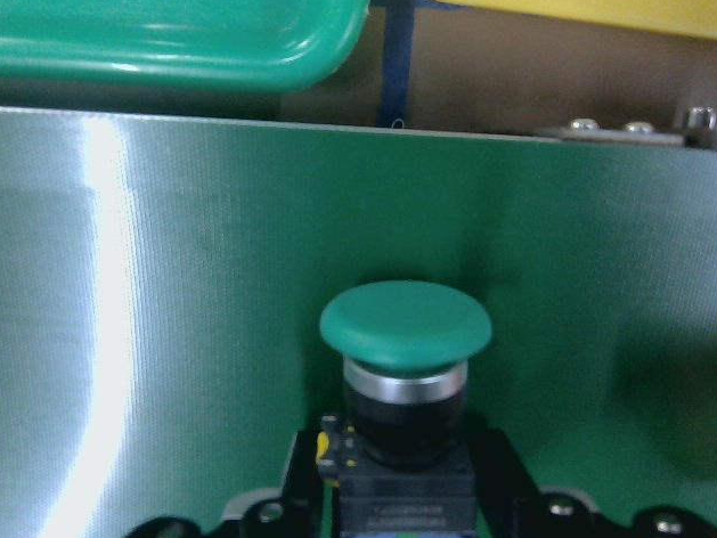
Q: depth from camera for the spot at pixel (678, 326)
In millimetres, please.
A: Around 143 millimetres.
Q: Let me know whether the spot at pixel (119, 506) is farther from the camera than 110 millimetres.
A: yes
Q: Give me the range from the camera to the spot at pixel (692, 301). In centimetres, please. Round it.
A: About 14 centimetres.
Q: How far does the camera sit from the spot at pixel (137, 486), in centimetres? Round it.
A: Approximately 15 centimetres.
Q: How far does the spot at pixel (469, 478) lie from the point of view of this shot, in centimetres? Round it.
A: I'd say 12 centimetres.
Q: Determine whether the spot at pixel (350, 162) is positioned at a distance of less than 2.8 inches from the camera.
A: no
